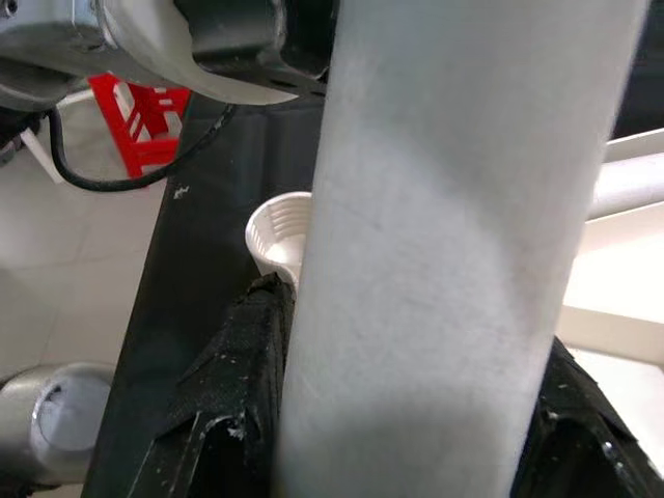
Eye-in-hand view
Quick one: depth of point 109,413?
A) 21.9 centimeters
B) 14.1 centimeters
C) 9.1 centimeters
A) 21.9 centimeters
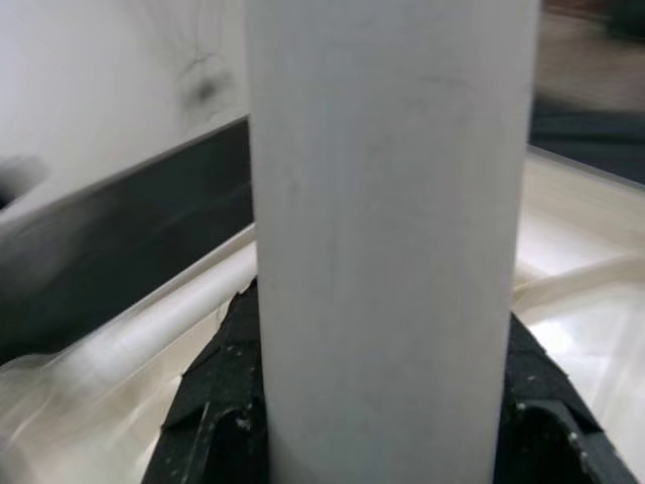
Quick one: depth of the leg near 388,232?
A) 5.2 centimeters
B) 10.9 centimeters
A) 5.2 centimeters
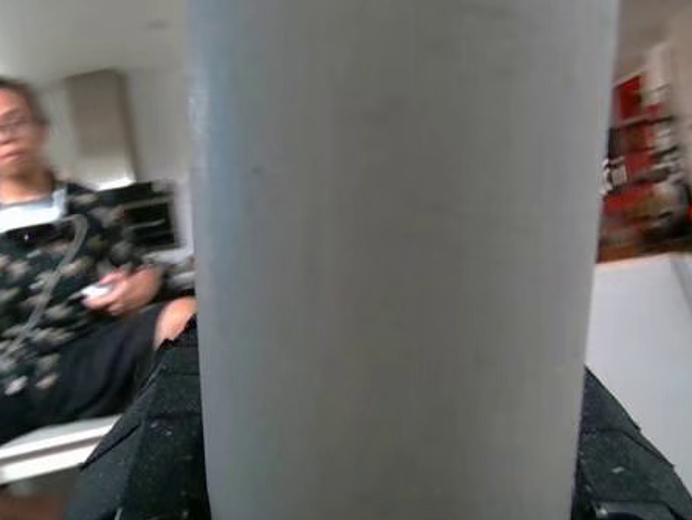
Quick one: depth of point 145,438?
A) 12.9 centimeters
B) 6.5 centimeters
B) 6.5 centimeters
